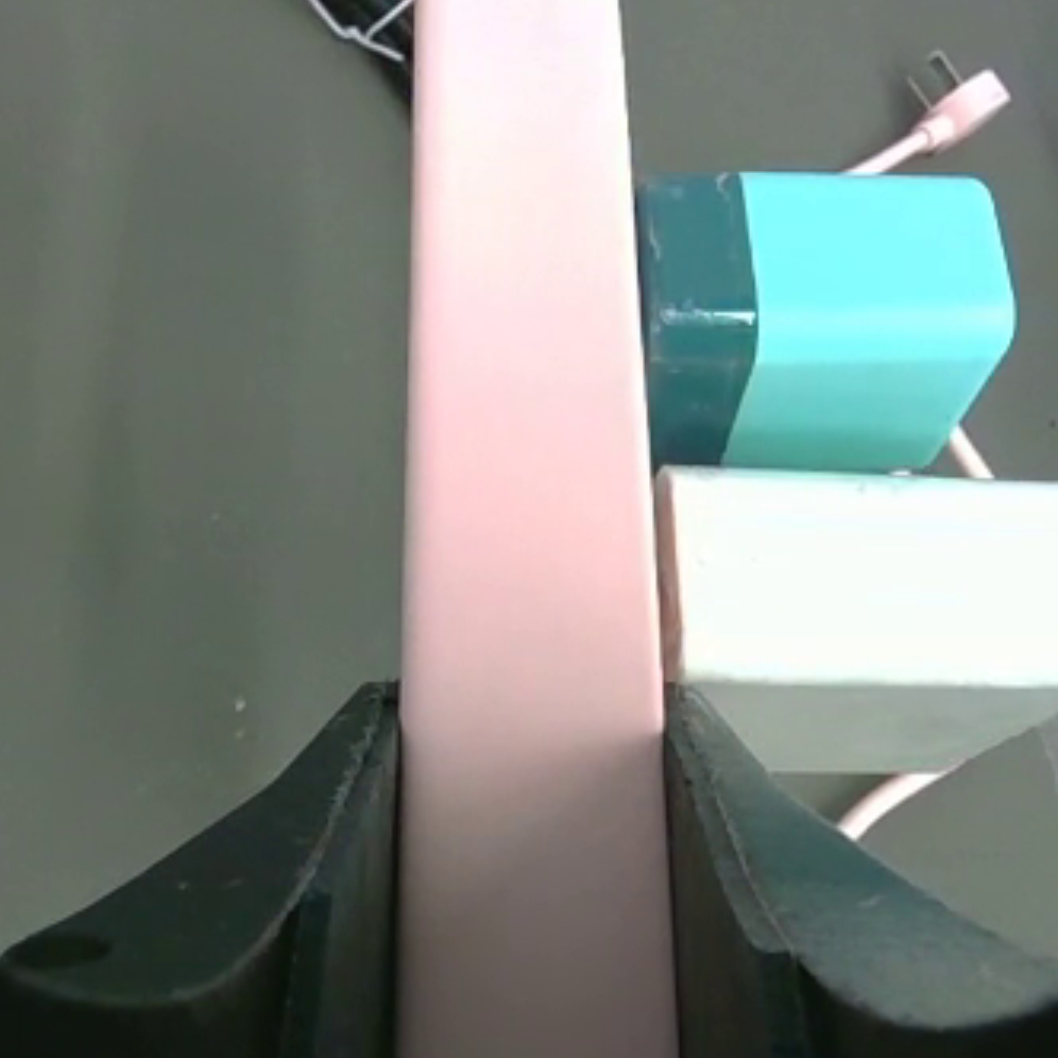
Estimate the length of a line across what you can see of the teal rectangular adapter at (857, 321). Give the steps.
True span ≈ 4.4 cm
Opposite edges: (645, 321), (1011, 321)
Span in pixels = 1011 − 645 = 366 px
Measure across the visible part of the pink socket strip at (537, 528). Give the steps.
True span ≈ 2.6 cm
Opposite edges: (409, 528), (651, 528)
Span in pixels = 651 − 409 = 242 px
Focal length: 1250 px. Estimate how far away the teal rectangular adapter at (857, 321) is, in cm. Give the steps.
Depth = focal length × true span / span in pixels = 1250 × 4.4 / 366 = 15.0 cm
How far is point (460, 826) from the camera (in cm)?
11.9
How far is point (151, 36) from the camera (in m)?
0.325
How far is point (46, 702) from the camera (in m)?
0.260
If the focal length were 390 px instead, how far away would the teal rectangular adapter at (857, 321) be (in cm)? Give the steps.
Depth = focal length × true span / span in pixels = 390 × 4.4 / 366 = 4.7 cm
